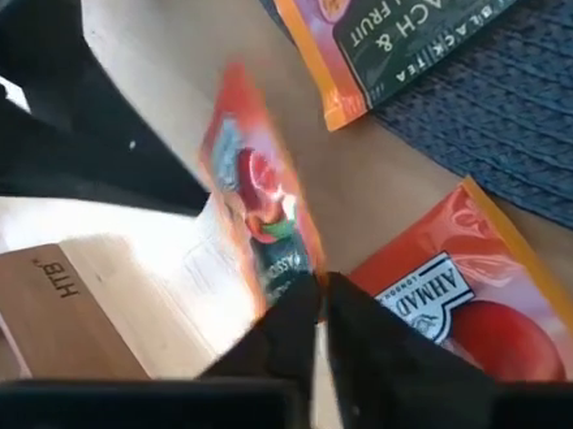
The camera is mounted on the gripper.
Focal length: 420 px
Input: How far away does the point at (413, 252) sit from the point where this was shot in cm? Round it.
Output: ~11 cm
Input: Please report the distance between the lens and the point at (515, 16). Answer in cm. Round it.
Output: ~9 cm
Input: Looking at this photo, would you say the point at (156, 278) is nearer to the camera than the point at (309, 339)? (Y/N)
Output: N
